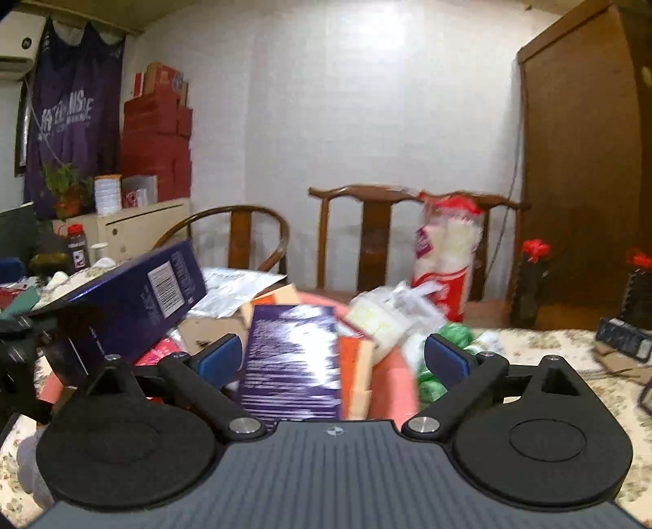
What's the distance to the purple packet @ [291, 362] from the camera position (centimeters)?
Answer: Roughly 17.5 centimeters.
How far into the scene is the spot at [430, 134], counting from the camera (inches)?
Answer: That's 50.2 inches.
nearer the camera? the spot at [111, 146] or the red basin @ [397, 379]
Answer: The red basin @ [397, 379] is the nearer one.
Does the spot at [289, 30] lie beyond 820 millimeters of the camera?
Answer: yes
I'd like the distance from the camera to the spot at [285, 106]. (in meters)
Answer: 1.336 meters or so.
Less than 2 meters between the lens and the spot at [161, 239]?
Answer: yes
